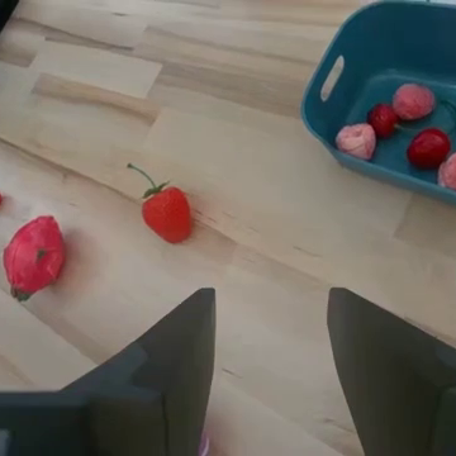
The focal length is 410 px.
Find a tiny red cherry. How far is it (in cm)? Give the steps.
Position in the image: (384, 119)
Edges: (374, 106), (392, 132)
Apparent size = sqrt((392 - 374)^2 + (132 - 106)^2) = 32 px
Actual size: about 2.2 cm
Depth = focal length * actual size / apparent size = 410 * 2.2 / 32 = 28.2 cm
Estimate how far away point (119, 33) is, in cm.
45.2
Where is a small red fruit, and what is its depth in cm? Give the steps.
Position in the image: (428, 150)
Edges: (419, 167), (438, 130)
Apparent size = sqrt((438 - 419)^2 + (167 - 130)^2) = 42 px
Actual size: about 2.5 cm
Depth = focal length * actual size / apparent size = 410 * 2.5 / 42 = 24.4 cm
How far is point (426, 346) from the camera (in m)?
0.072
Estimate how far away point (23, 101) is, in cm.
48.8
